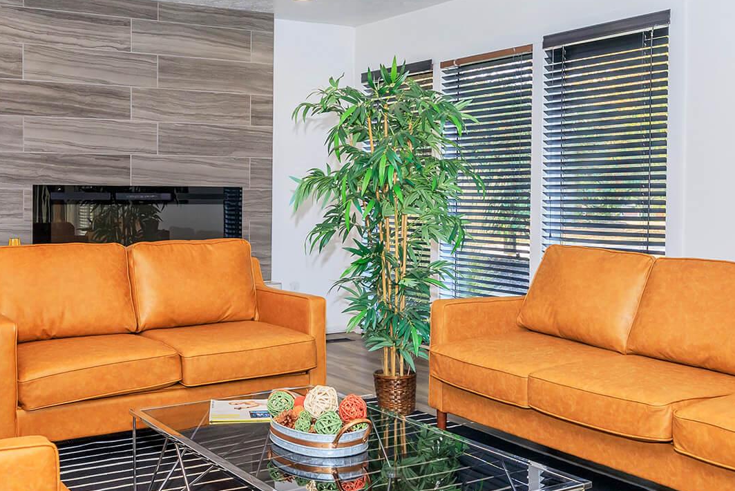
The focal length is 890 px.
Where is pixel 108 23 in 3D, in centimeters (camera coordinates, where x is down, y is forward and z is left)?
(-147, 577, 172)

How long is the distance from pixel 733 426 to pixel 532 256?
9.04ft

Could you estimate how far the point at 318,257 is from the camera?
7011 mm

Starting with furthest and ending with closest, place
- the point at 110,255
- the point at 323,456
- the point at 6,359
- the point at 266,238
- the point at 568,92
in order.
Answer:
the point at 266,238, the point at 568,92, the point at 110,255, the point at 6,359, the point at 323,456

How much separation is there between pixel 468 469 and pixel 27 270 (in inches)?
98.6

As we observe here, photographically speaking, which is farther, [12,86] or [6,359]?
[12,86]

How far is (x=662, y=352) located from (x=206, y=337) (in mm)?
2053

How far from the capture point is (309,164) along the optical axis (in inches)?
272

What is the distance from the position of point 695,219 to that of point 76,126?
12.3ft

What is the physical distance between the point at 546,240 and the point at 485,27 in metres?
1.49

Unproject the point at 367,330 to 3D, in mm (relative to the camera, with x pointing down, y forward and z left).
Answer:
(459, 4801, 8)

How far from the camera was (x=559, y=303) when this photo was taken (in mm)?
4201

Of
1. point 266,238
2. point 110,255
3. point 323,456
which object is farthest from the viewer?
point 266,238

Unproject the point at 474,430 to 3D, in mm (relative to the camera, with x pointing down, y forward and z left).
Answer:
(901, 4390, -510)

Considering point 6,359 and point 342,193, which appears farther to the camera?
point 342,193

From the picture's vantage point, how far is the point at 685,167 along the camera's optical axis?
469cm

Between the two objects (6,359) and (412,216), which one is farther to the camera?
(412,216)

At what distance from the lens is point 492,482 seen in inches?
97.7

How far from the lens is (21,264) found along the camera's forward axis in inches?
163

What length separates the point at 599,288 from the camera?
13.3ft

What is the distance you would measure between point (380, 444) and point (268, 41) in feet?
14.1

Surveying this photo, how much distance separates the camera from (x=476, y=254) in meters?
6.01

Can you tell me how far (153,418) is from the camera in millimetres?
2982
